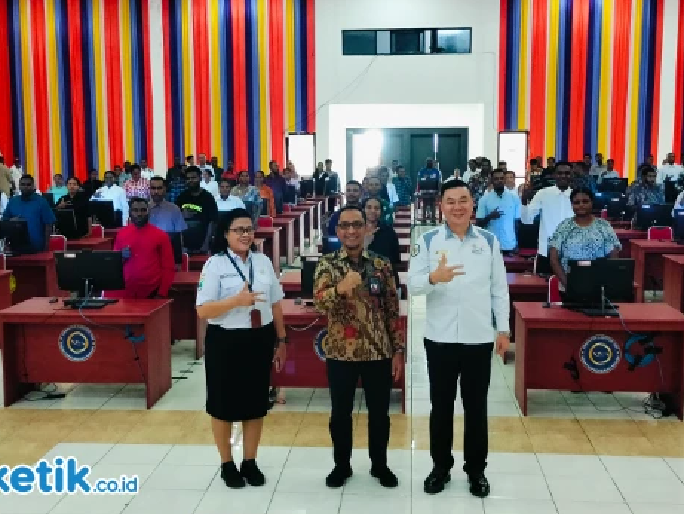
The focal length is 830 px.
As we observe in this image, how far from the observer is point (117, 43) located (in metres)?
19.7

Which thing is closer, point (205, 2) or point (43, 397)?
point (43, 397)

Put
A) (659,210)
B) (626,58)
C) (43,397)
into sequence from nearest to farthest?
1. (43,397)
2. (659,210)
3. (626,58)

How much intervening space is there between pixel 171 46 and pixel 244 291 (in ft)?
55.7

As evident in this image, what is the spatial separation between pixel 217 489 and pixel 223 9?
55.5ft

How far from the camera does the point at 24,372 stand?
5.88m

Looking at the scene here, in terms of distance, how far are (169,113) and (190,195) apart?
1172cm

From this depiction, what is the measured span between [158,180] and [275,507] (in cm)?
489

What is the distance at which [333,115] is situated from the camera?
65.9ft

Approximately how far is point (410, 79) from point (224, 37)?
178 inches

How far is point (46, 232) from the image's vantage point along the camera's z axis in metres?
8.83

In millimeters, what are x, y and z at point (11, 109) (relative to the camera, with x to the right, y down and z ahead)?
(-8057, -3595, 19958)

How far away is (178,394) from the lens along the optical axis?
6063mm

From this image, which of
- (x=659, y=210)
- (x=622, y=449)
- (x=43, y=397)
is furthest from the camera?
(x=659, y=210)

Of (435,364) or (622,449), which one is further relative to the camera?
(622,449)

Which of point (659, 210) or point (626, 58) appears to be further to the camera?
point (626, 58)

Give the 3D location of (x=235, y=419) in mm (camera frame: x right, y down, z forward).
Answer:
(-540, 821, 4171)

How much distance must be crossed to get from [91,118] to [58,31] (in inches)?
85.0

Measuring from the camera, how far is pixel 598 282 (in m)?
5.28

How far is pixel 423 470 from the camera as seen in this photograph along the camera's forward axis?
4572 mm

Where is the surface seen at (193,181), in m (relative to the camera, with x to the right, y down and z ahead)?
(-1.59, -0.80, 8.82)

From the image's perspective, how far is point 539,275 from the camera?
699cm

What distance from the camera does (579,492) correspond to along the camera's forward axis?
4.28 m
